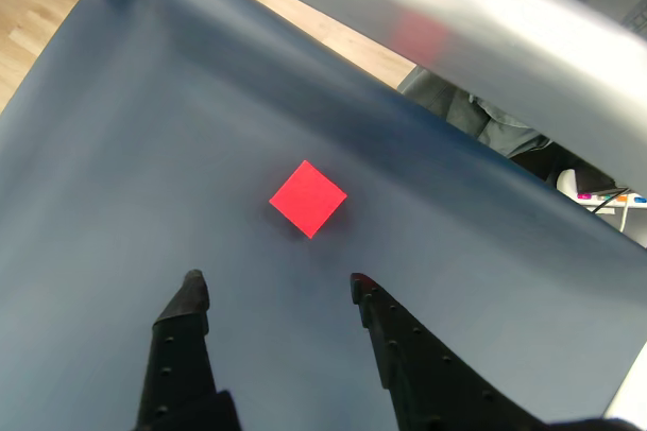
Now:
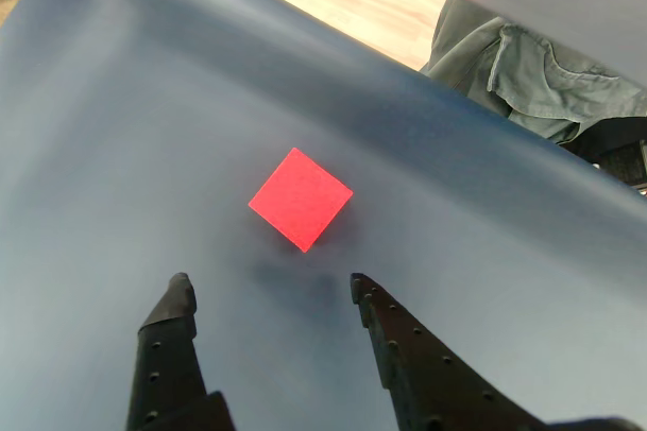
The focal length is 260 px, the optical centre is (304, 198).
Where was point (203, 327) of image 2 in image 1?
hidden
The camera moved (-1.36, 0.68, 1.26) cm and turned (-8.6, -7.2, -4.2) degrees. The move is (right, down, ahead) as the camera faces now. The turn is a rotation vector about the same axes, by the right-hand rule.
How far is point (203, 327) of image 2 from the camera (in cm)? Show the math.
Match in image 1: hidden, so can't triangulate
Depth ≈ 14.9 cm
